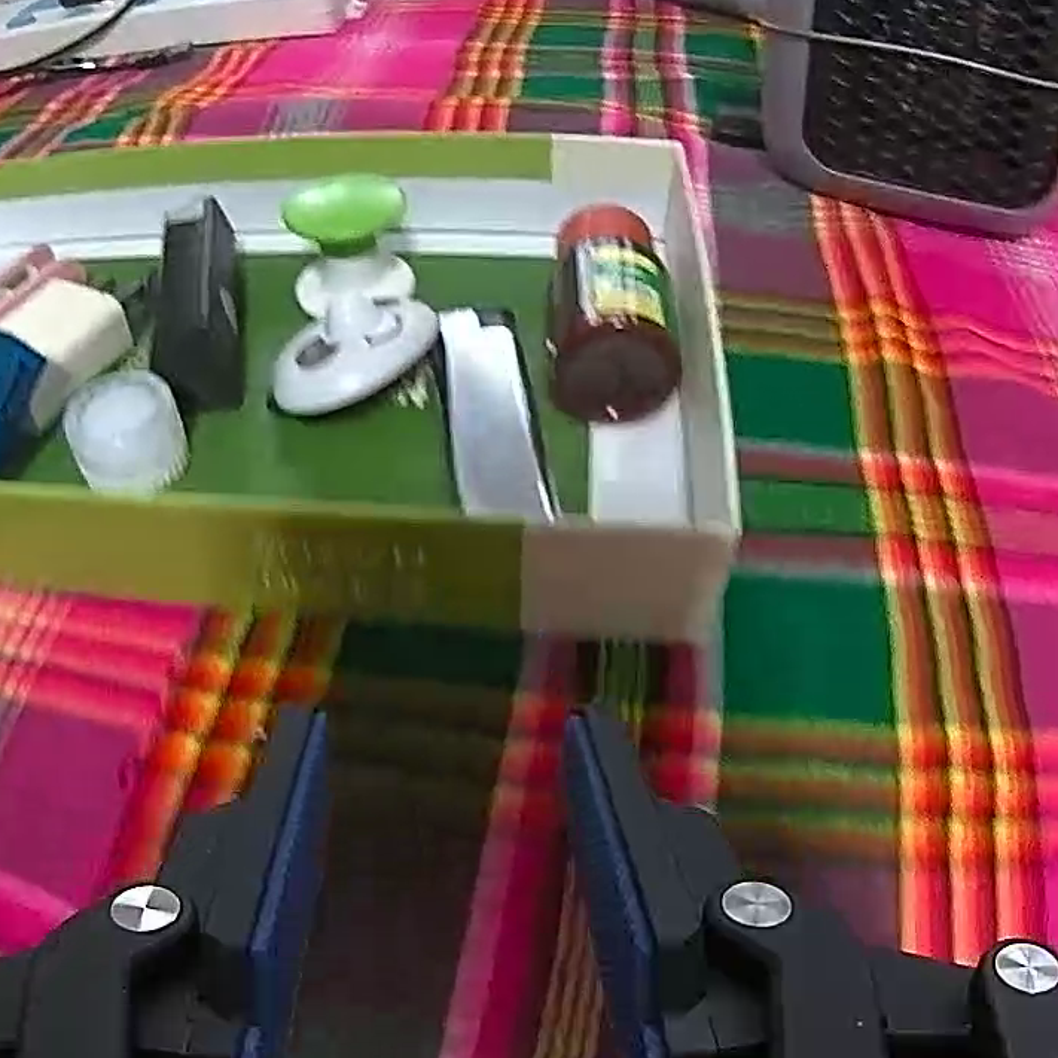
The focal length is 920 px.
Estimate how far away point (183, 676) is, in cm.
17.8
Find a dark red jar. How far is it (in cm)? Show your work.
Position in the image: (613, 317)
Opposite edges: (551, 315), (670, 315)
Size in pixels = 670 - 551 = 119 px
Physical size: about 2.7 cm
Distance = focal length * physical size / size in pixels = 920 * 2.7 / 119 = 20.9 cm
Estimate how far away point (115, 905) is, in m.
0.076
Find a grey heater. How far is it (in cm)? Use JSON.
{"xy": [938, 27], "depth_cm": 22.3}
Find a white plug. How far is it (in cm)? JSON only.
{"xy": [67, 340], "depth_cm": 22.3}
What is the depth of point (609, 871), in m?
0.087
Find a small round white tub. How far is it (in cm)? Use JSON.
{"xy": [127, 429], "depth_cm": 19.9}
